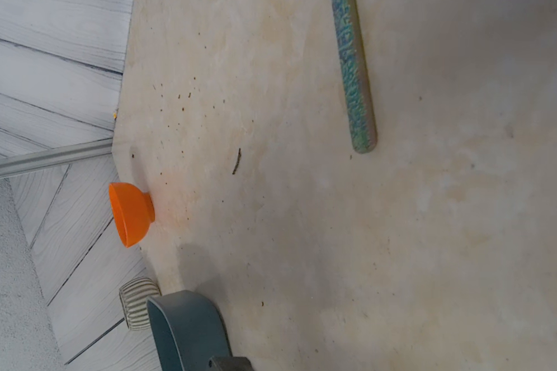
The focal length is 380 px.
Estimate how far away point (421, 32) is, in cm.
15.3
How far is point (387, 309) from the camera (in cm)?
21.2
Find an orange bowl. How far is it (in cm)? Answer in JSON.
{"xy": [133, 205], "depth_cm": 61.3}
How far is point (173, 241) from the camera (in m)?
0.594
